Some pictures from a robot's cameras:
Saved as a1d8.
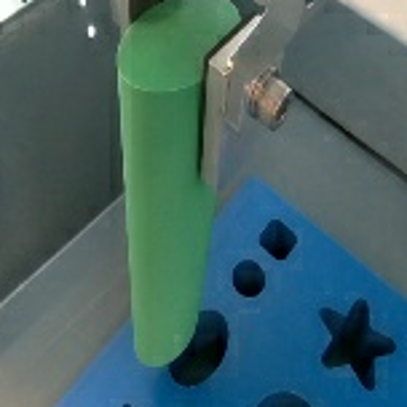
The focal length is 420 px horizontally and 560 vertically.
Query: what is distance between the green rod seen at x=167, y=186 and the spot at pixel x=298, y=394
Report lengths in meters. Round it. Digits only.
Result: 0.16
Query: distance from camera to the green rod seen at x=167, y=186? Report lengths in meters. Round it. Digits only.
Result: 0.14
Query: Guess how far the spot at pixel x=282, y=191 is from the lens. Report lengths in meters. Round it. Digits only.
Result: 0.39
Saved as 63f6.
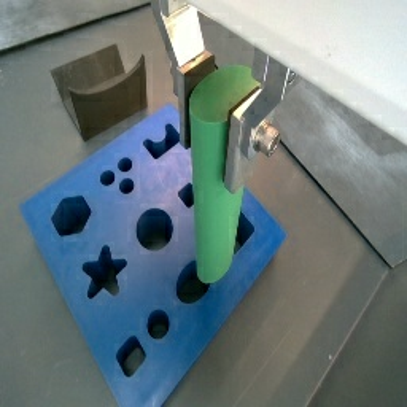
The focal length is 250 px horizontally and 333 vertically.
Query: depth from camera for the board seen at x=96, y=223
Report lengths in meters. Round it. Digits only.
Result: 0.29
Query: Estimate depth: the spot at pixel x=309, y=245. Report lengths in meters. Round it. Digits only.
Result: 0.37
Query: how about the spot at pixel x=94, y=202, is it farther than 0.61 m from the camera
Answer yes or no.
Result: No
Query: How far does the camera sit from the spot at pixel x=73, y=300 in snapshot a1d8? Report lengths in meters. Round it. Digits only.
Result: 0.34
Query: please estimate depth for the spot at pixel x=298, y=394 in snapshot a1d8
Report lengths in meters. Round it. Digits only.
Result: 0.25
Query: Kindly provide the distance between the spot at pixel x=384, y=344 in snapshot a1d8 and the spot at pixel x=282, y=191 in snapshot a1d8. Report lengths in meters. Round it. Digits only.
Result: 0.15
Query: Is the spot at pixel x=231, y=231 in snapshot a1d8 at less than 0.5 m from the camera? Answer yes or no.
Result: Yes
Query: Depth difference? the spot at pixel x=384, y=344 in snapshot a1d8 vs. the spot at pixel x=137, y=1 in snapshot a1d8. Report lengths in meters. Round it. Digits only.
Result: 0.14
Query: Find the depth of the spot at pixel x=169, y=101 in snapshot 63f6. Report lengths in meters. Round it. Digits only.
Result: 0.46
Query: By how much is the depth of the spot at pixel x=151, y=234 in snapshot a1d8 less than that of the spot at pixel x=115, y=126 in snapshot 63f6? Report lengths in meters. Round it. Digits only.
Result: 0.26
